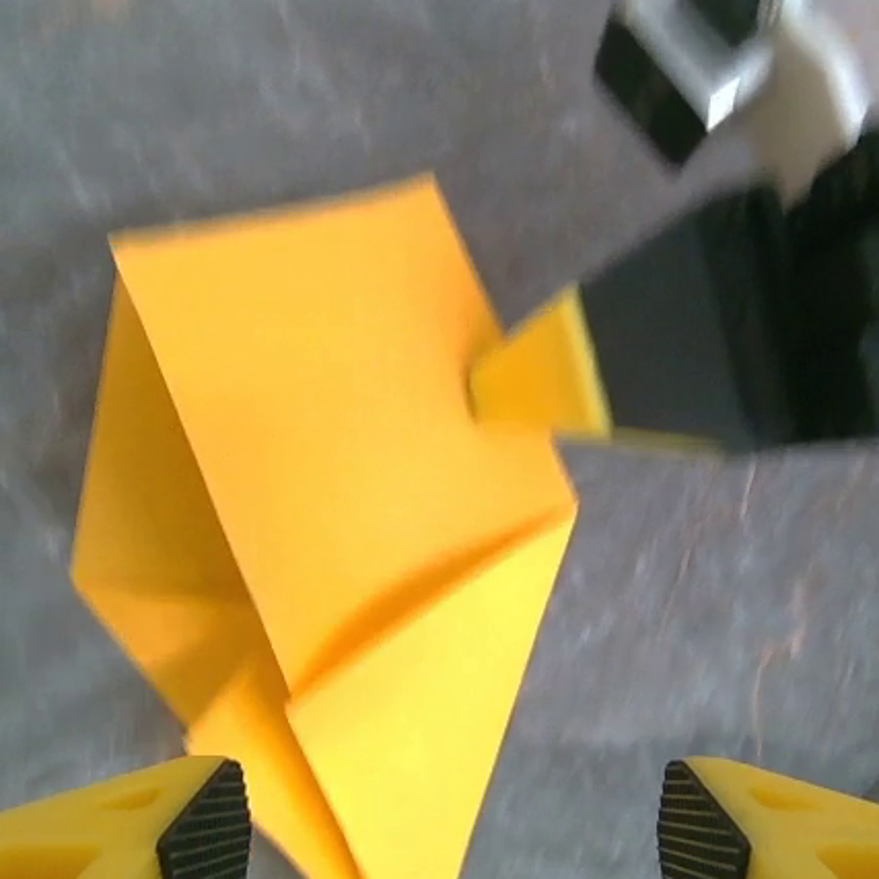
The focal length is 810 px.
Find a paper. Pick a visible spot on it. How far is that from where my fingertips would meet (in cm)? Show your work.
Where the fingertips would meet: pixel (453, 793), depth ≈ 9.4 cm
Paper: pixel (322, 554), depth ≈ 17.5 cm
Ahead = object depth - fingertip depth = 17.5 - 9.4 = 8.1 cm
Right of the fingertips ≈ -2.7 cm
Down from the fingertips ≈ -2.2 cm
Total distance = √(ahead² + right² + down²) = √(8.1² + (-2.7)² + (-2.2)²) = 8.8 cm
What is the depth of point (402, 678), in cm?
18.4
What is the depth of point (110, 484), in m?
0.197
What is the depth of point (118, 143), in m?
0.226
